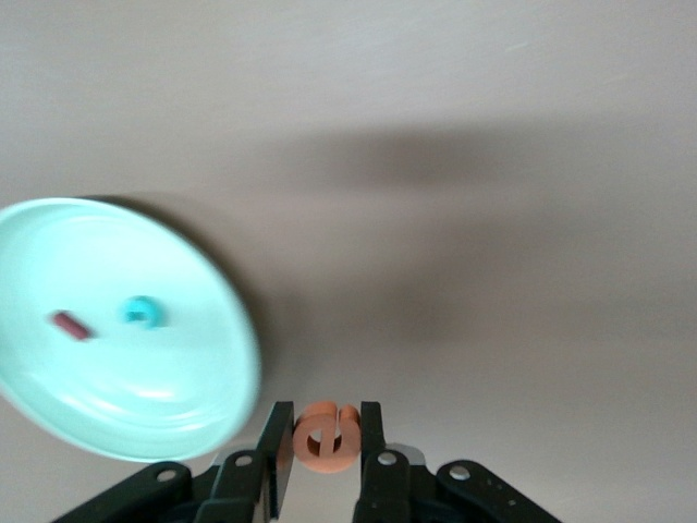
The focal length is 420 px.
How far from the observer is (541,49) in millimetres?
200

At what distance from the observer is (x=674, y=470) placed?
0.927 feet

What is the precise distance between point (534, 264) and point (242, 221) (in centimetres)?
17.3

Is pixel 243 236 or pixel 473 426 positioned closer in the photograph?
pixel 243 236

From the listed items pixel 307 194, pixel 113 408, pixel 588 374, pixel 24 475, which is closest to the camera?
pixel 307 194

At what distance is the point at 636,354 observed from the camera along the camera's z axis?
254mm

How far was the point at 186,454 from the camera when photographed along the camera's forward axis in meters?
0.298

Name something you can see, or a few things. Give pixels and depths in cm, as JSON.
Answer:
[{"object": "green plate", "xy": [163, 404], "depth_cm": 30.8}]

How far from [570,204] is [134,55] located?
248 millimetres

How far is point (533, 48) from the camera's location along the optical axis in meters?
0.200

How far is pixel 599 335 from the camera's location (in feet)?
0.827

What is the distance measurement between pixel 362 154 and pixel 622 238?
5.88 inches

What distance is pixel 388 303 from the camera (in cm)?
26.2

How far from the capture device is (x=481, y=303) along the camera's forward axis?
10.01 inches

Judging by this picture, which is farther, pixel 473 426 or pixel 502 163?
pixel 473 426

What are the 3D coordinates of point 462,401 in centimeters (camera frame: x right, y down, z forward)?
(7.4, 9.1, 28.3)

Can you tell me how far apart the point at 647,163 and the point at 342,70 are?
16.3 cm

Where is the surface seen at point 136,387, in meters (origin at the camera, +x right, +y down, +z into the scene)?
(-0.158, 0.089, 0.307)
